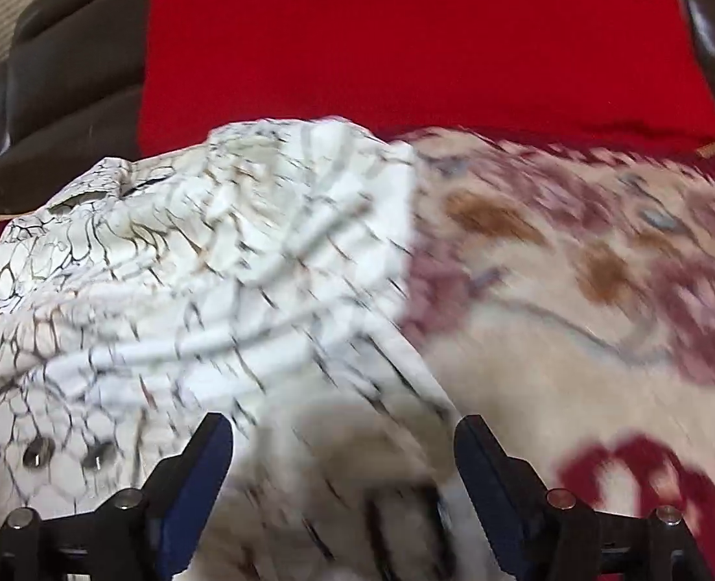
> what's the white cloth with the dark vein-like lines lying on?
a flowery blanket
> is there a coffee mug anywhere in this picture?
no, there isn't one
> Can you tell how far the floral blanket at x=657, y=309 is from the camera? Tell me briefly.
Approximately 6.8 in.
> Camera distance of the surface at x=493, y=197? Tell me briefly.
About 9.2 in from the camera.
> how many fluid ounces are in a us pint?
16 fluid ounces
> Determine the additional camera distance of the surface at x=152, y=22 over the surface at x=664, y=469. Tell me briefly.
About 12.8 in further away.
> What's the depth of the surface at x=616, y=555 in this frame? Tell me briefly.
Approximately 2.2 in.
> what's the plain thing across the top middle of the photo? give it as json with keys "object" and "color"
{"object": "cloth", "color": "red"}
